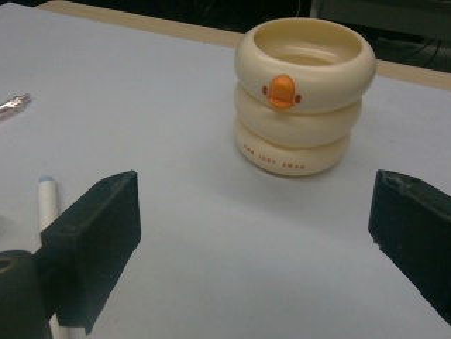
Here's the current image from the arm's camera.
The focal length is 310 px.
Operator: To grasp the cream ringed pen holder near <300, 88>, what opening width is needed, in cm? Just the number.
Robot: 9.3
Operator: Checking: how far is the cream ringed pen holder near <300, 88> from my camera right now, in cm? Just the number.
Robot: 19.5
